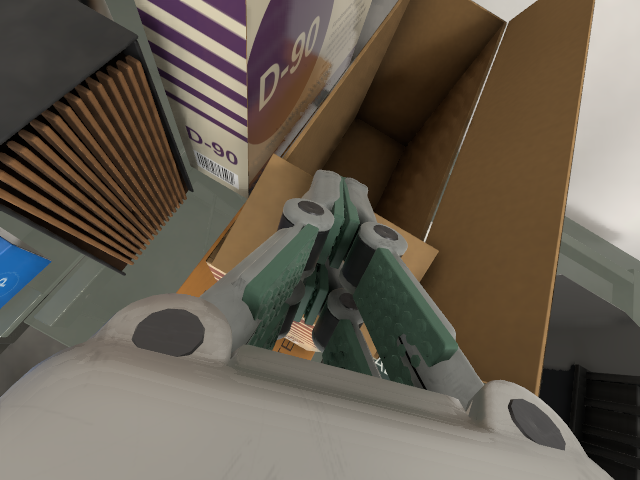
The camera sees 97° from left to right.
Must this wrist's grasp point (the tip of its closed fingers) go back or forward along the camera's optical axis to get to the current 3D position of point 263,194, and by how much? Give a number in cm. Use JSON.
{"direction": "forward", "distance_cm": 2.4}

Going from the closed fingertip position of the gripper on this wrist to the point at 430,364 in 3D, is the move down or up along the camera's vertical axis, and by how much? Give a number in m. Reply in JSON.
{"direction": "down", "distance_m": 0.026}

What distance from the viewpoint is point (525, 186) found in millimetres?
156

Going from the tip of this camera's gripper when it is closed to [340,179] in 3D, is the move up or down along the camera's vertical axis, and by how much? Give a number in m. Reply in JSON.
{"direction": "up", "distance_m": 0.025}

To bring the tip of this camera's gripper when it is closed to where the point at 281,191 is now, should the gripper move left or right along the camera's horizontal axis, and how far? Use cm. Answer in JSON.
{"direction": "left", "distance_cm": 2.2}

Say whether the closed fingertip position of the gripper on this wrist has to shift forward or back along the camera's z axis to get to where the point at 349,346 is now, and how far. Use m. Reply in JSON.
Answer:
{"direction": "back", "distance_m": 0.041}

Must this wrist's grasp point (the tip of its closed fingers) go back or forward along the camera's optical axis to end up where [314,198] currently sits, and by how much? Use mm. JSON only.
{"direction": "back", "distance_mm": 31}

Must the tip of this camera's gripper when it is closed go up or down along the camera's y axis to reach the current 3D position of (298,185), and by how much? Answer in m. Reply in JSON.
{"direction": "up", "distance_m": 0.028}

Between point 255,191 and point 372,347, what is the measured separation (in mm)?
108

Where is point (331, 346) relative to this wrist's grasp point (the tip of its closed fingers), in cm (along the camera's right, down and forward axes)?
(0.2, 3.8, -3.0)

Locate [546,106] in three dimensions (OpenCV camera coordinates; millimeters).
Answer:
(145, -85, 182)

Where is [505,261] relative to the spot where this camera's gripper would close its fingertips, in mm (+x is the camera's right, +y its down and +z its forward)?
(88, 12, 8)

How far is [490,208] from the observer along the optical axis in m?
0.165

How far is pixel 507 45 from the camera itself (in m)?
0.279

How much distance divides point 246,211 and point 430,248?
0.102 meters

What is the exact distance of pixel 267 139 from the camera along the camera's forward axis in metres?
0.390

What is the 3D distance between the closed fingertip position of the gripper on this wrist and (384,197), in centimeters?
32.3

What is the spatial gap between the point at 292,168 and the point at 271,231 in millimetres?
36

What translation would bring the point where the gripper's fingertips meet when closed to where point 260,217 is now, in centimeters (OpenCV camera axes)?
(-3.4, -1.1, 2.5)

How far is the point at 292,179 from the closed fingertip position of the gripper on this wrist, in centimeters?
4.2
